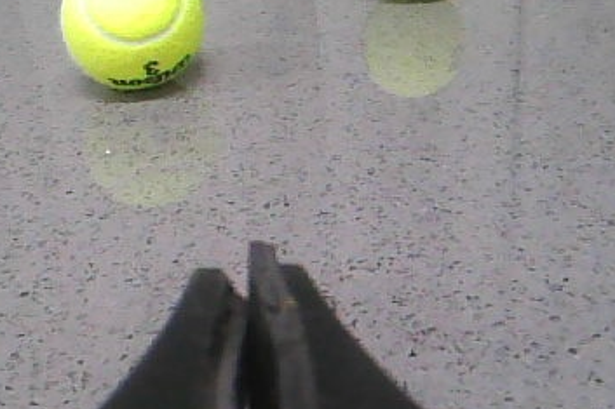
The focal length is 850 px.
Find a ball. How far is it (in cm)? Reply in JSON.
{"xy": [131, 9], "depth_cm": 38.7}
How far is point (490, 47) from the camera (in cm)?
43.2
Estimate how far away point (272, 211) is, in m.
0.302
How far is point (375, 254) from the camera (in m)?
0.271
